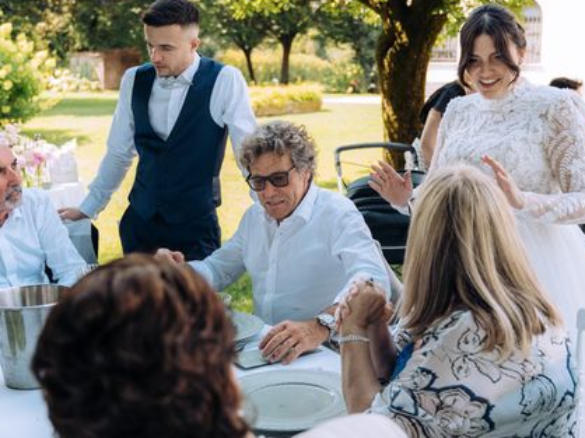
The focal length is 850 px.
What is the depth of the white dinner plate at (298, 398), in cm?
174.6
